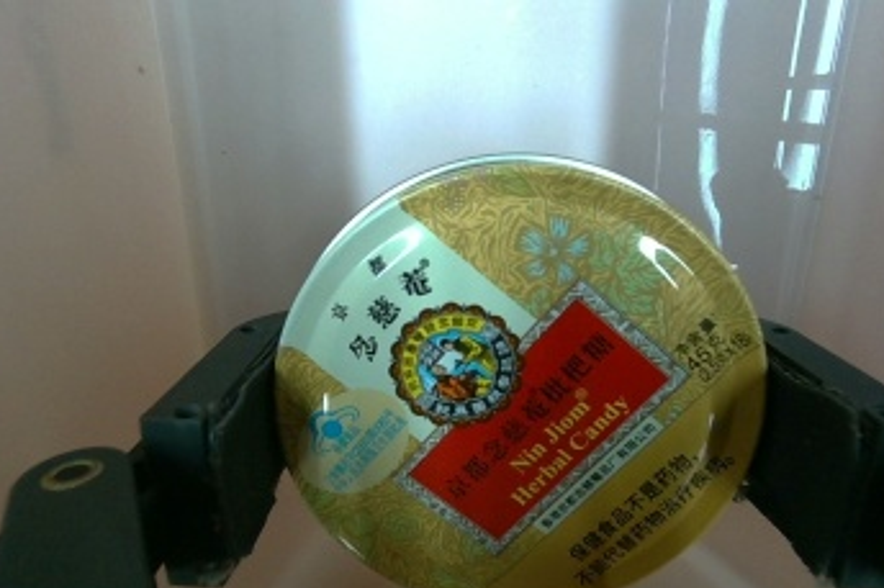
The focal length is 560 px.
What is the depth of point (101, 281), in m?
0.129
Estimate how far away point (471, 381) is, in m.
0.070
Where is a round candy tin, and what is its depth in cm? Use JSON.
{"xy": [520, 353], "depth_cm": 6.9}
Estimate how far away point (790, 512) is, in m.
0.068
